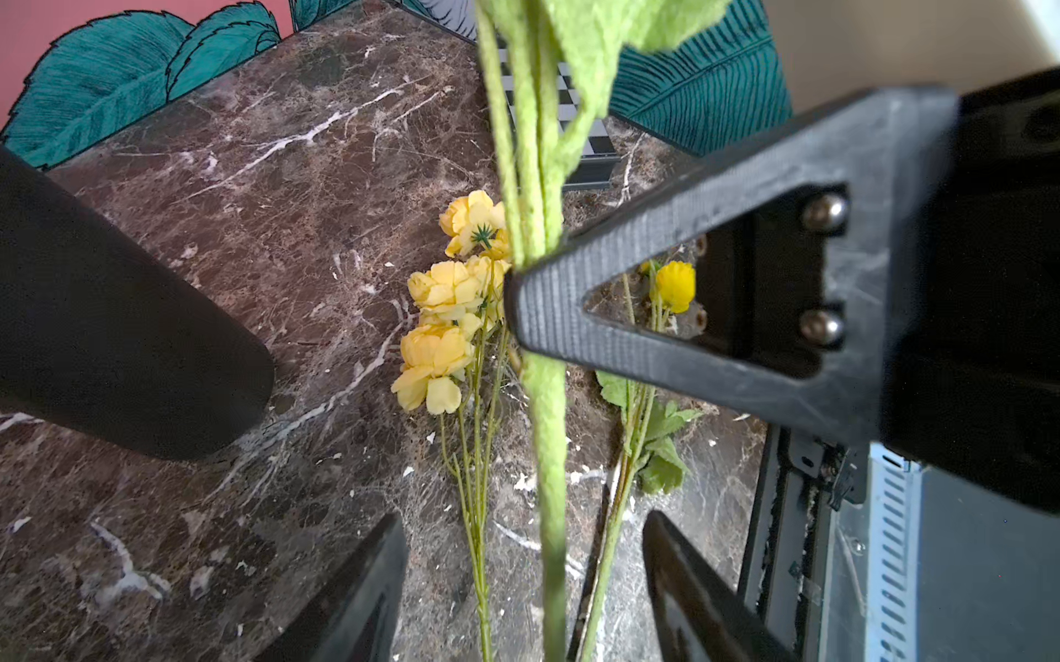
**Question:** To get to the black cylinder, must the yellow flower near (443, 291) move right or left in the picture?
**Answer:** left

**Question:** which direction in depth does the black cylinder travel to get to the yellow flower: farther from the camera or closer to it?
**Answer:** farther

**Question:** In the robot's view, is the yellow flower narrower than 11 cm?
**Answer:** Yes.

